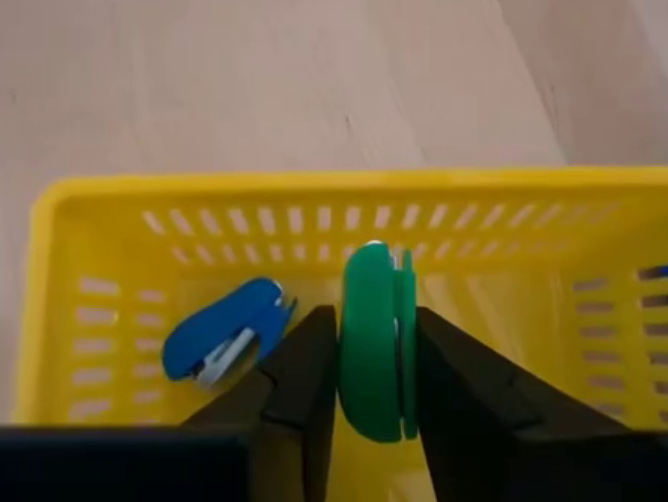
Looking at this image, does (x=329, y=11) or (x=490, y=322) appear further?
(x=329, y=11)

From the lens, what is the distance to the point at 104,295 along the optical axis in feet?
0.394

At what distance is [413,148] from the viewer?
0.567ft

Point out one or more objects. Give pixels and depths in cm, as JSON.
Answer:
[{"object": "yellow basket", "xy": [95, 220], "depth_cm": 11.6}, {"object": "slim green stapler", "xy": [374, 338], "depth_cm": 9.2}, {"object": "blue stapler", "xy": [224, 331], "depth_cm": 14.1}]

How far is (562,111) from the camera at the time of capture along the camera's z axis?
0.177m

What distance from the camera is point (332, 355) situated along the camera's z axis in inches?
3.36

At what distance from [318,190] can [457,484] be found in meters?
0.065

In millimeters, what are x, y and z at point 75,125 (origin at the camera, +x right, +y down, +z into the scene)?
(-91, -44, 170)

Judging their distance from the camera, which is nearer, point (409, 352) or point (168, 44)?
point (409, 352)

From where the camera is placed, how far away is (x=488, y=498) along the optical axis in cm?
6.6

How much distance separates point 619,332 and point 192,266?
0.128 meters

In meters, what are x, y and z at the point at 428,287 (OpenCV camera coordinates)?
(0.031, 0.012, 0.161)

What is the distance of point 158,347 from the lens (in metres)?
0.144

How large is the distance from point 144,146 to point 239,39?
0.172 ft

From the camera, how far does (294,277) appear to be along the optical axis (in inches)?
6.32

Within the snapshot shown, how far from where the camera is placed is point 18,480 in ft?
0.114

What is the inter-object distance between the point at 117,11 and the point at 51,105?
0.142ft
